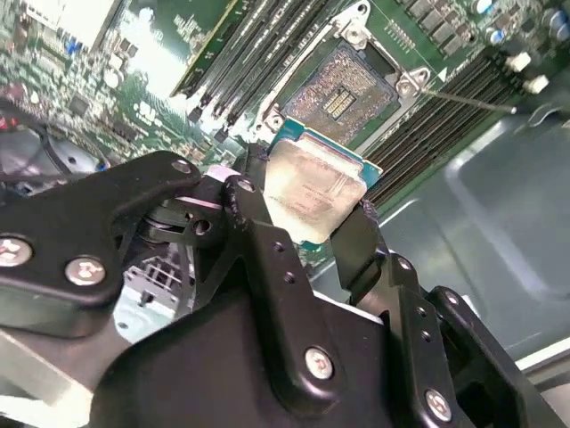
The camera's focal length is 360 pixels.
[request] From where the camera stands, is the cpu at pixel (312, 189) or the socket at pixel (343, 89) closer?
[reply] the cpu
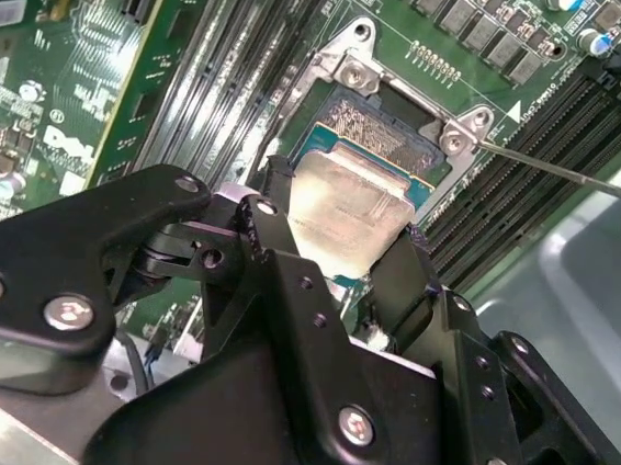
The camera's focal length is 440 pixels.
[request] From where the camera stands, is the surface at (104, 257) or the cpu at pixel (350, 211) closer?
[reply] the surface at (104, 257)
